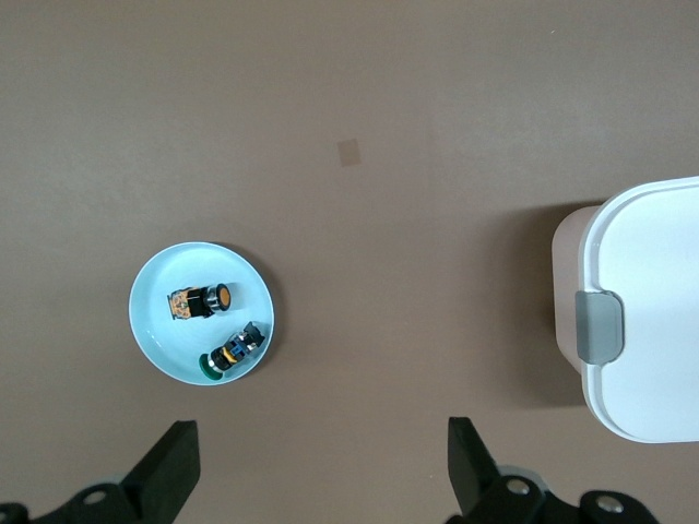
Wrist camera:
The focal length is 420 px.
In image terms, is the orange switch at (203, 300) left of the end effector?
yes
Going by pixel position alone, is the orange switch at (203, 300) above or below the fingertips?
above
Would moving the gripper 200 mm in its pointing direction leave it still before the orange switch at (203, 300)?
yes
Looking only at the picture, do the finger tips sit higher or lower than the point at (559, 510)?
higher
